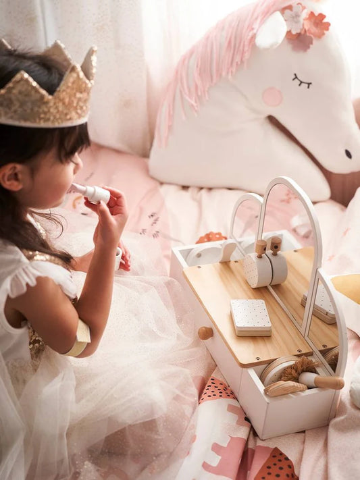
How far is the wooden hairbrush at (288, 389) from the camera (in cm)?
90.8
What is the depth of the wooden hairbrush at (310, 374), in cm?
94.6
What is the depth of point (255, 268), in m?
1.121
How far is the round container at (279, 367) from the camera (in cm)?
96.1
